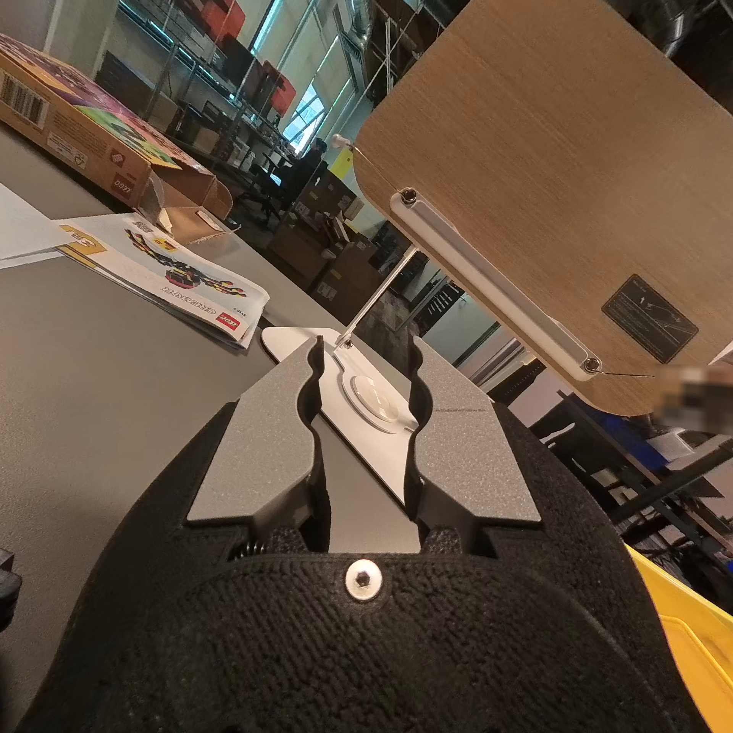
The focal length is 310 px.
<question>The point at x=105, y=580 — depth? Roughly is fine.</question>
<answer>5 centimetres, roughly.</answer>
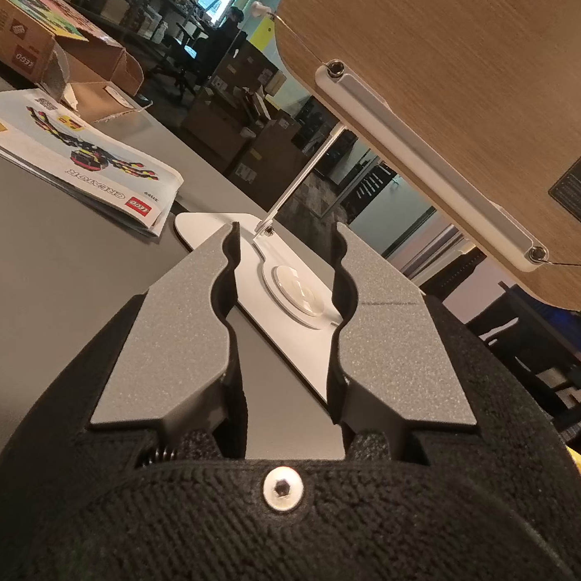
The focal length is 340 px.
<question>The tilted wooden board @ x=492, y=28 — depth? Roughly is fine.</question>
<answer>23 centimetres, roughly.</answer>
